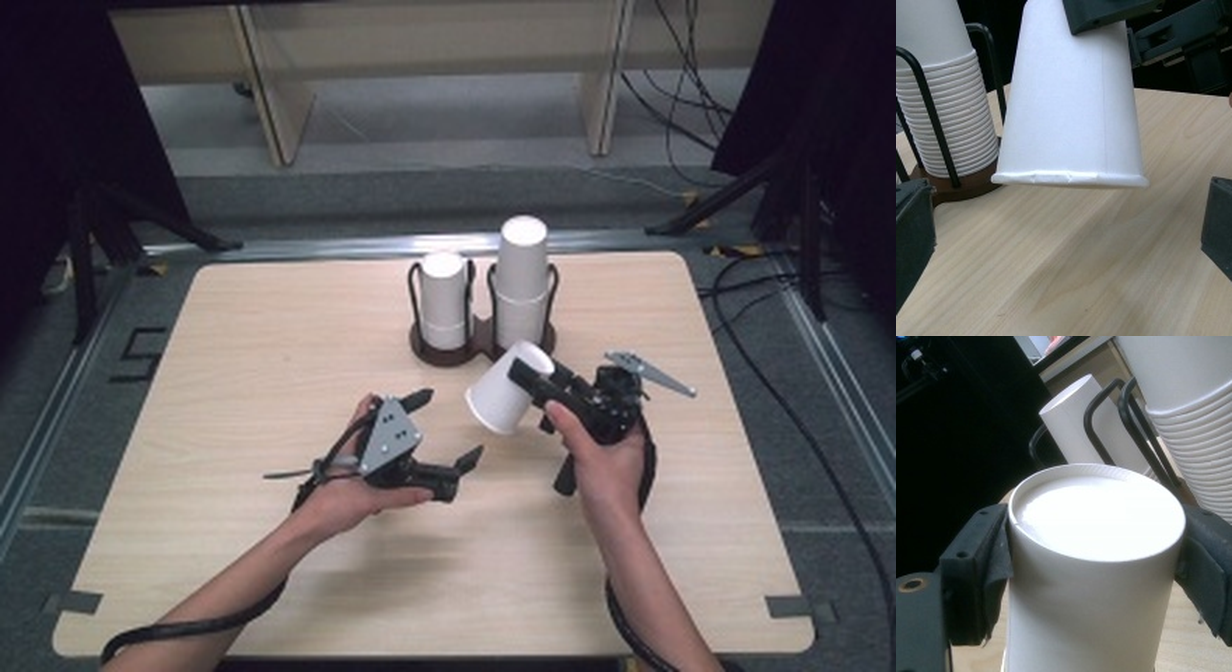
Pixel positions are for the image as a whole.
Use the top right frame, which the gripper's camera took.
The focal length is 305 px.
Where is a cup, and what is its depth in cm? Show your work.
Position in the image: (1073, 98)
Opposite edges: (1069, 184), (1072, 35)
Span in the image = √((1072 - 1069)² + (184 - 35)²) = 149 px
Real span ≈ 6.5 cm
Depth = focal length · real span / span in the image = 305 · 6.5 / 149 = 13.3 cm
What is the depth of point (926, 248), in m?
0.085
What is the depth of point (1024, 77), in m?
0.139
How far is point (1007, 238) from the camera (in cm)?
21.7
